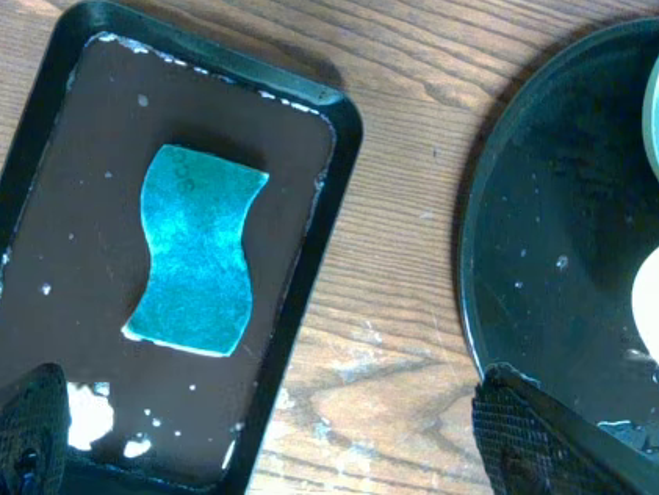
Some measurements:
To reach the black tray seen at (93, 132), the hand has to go left.
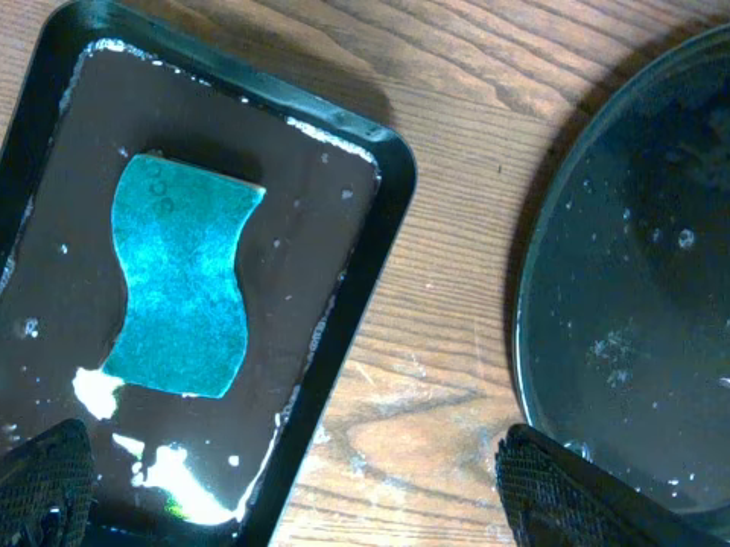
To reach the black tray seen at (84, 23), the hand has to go left.
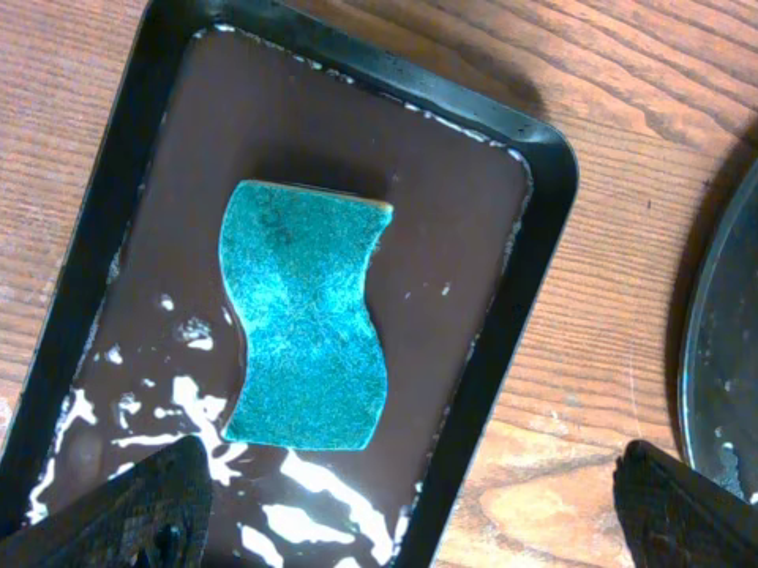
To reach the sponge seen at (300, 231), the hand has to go left.
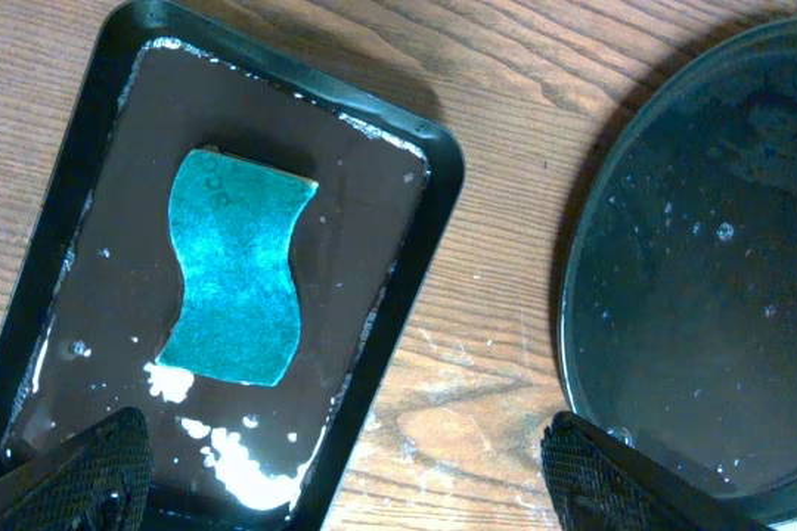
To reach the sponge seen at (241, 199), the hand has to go left.
